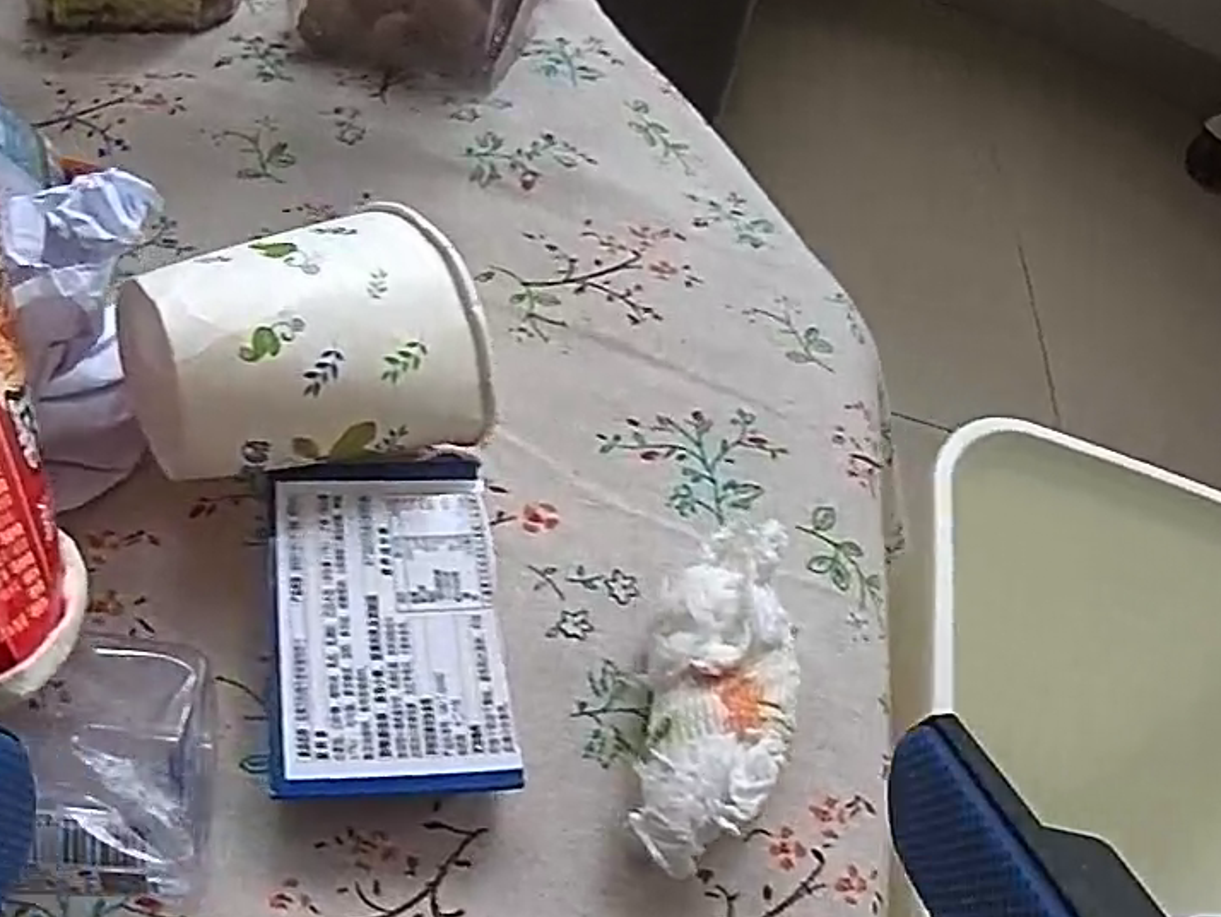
### How wide should I open the fingers to get around the paper cup in inches?
2.3 inches

### From the blue card near (392, 633), how far is the cream bin near (1153, 693) in inches?
14.1 inches

### What would a ruler say the paper cup is, lengthwise in inches?
3.6 inches

### Distance of the paper cup from the lens in inches?
9.7 inches

